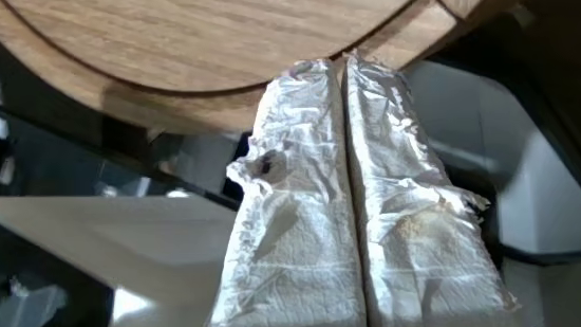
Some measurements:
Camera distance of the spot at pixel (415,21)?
Approximately 231 millimetres.
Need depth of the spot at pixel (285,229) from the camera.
Approximately 90 millimetres.
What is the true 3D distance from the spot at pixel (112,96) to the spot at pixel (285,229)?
Approximately 251 millimetres.
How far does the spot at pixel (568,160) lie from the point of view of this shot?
Approximately 577 millimetres.
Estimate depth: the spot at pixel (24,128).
Approximately 642 millimetres.
